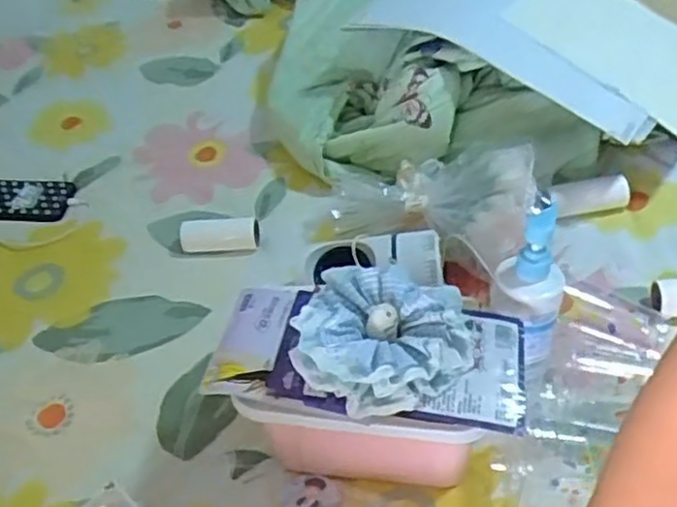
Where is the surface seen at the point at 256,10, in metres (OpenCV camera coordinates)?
(-0.158, -0.468, 1.385)

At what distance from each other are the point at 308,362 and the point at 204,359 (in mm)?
287

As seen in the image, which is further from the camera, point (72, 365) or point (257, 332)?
point (72, 365)

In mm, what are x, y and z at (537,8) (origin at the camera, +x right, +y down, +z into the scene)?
(262, -323, 961)

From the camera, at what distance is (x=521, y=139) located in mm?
908

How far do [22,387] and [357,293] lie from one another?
0.459m

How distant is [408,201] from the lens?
91.0cm

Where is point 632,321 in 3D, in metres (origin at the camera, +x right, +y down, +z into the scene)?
(0.312, 0.072, 0.769)

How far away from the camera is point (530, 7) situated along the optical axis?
0.958 meters

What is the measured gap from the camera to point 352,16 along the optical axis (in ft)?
3.347

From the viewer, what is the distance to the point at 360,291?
61.8cm

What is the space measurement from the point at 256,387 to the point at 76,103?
858 mm

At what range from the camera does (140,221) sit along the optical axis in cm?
101.3

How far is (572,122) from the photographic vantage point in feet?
3.049

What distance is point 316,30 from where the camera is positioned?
1.063 meters

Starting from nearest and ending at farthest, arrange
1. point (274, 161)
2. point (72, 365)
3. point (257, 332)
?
point (257, 332) → point (72, 365) → point (274, 161)

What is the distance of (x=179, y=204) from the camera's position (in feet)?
3.397

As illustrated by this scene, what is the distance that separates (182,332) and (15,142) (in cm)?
52.0

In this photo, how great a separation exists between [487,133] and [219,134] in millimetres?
435

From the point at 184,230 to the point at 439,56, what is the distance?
40.9 cm

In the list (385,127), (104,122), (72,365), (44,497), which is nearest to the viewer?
(44,497)

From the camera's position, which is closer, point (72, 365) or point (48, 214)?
point (72, 365)

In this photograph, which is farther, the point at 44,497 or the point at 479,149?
the point at 479,149
